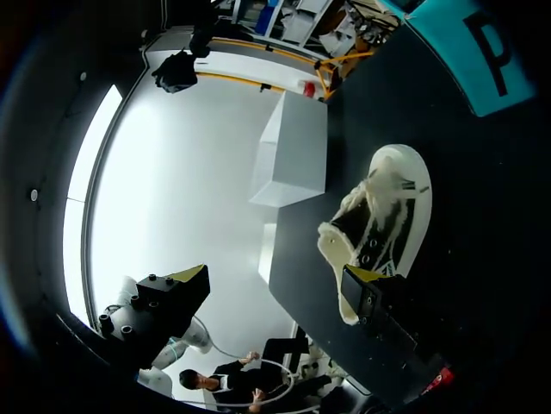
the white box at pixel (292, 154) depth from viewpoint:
1.4 feet
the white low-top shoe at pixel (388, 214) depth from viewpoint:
0.6 feet
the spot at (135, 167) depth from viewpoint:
4.6 feet
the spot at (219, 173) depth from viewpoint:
5.3 feet
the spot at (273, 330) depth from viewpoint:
5.2 feet
